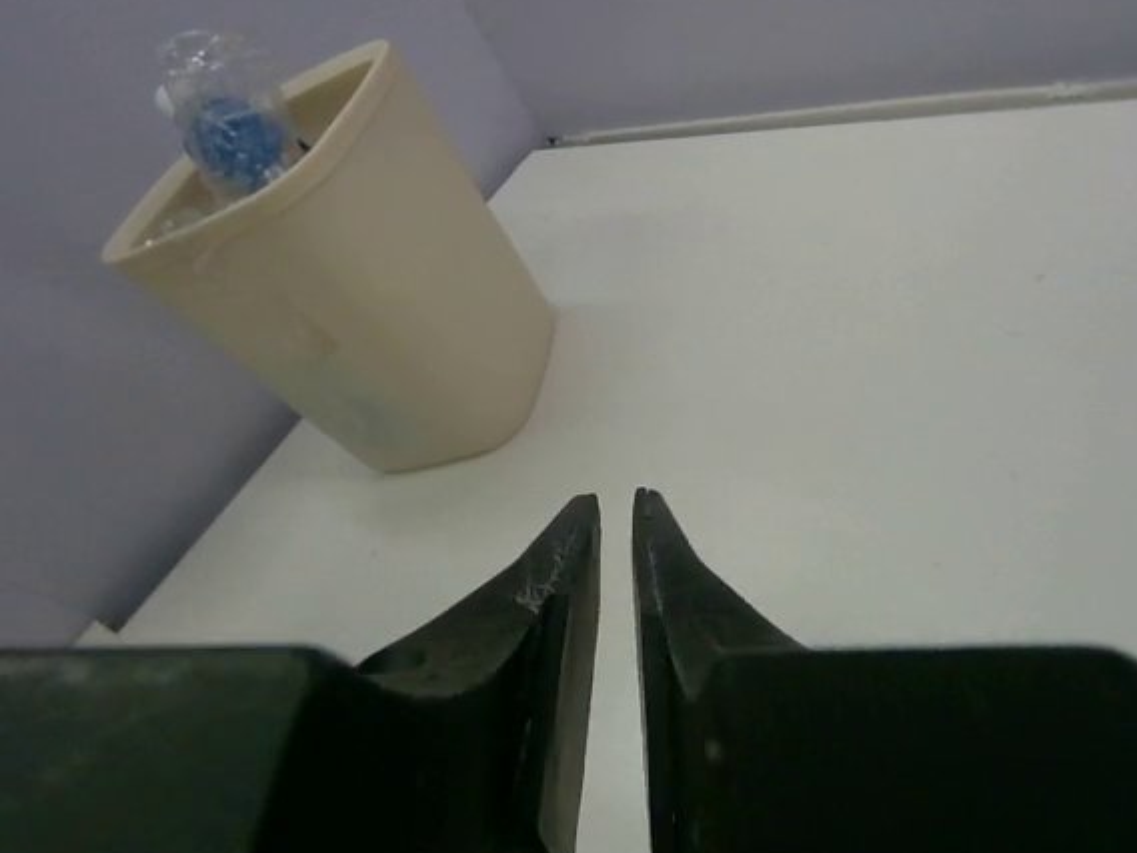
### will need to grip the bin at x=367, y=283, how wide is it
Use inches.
Around 8.2 in across.

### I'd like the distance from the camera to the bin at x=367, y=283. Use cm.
It's roughly 49.9 cm from the lens.

